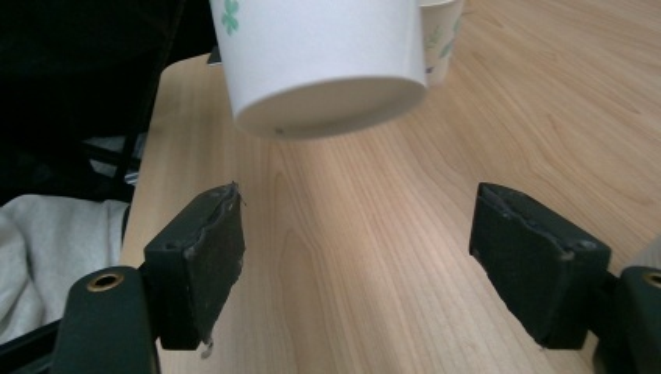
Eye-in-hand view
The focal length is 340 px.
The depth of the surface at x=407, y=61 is 8.2 cm.
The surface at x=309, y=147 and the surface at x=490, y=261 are 21.4 cm apart.
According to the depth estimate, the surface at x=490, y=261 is 9.3 cm from the camera.
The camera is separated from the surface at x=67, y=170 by 33.6 cm.
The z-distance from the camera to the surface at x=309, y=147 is 29.0 cm.
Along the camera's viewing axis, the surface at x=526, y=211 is 8.2 cm out.
